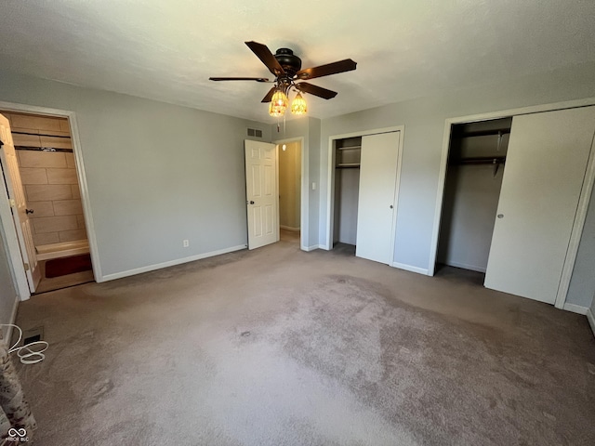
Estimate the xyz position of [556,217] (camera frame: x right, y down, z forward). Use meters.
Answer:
(2.73, -0.05, 2.53)

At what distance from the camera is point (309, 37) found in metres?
1.84

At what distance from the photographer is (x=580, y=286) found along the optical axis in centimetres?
247

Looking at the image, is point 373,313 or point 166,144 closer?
point 373,313

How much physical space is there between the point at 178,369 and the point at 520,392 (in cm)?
232

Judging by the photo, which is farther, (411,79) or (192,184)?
(192,184)

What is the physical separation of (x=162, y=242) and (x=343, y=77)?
331 cm

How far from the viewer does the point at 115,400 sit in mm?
1496

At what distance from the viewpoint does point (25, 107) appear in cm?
251

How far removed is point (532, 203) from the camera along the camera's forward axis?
2.64 m

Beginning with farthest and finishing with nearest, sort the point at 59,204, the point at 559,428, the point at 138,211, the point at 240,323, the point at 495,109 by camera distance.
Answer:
the point at 59,204 → the point at 138,211 → the point at 495,109 → the point at 240,323 → the point at 559,428

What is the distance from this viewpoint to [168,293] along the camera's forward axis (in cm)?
286

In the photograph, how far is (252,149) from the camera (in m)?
4.38

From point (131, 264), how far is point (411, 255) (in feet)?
13.2

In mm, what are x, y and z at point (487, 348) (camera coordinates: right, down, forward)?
(1551, 1028, 1956)

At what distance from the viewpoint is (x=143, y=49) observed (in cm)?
199

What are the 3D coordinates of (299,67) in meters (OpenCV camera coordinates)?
(0.02, -1.34, 2.06)

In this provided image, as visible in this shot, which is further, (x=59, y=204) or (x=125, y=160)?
(x=59, y=204)

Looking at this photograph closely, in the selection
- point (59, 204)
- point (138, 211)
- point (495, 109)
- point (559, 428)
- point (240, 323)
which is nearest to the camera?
point (559, 428)

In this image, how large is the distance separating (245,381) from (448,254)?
3.57 metres

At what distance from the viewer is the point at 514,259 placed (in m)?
2.82

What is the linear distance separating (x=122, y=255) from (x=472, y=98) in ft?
15.9

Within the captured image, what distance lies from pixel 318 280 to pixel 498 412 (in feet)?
6.79
